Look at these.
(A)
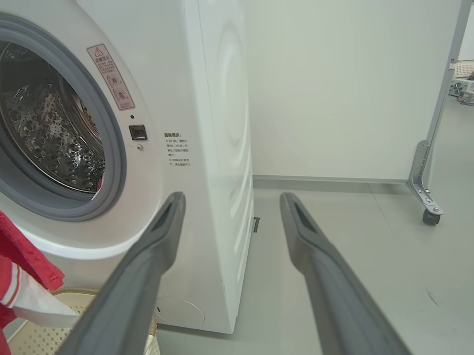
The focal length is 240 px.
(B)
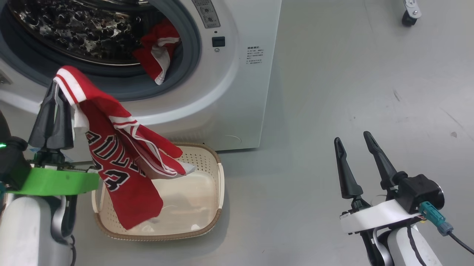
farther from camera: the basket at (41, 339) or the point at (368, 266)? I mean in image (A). The point at (368, 266).
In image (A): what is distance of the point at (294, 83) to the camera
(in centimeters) 83.1cm.
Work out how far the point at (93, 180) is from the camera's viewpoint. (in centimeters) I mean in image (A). 50.3cm.
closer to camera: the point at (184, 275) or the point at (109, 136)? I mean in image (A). The point at (109, 136).
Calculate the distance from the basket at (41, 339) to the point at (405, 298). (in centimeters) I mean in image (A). 80.5cm.
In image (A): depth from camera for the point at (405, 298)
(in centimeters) 56.4cm.
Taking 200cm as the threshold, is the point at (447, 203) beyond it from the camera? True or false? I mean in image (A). False.
